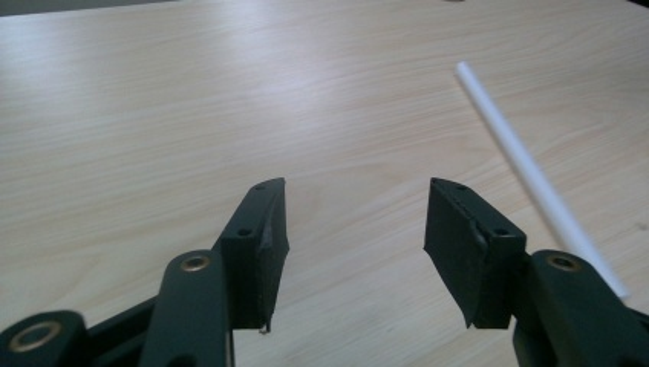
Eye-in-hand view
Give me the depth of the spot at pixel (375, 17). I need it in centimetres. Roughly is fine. 40
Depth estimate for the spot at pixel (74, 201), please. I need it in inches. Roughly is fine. 8
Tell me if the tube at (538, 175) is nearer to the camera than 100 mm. No.
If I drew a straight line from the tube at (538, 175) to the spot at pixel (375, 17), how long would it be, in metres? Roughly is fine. 0.27
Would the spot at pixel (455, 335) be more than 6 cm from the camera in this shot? Yes.
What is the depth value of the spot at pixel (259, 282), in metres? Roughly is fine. 0.07
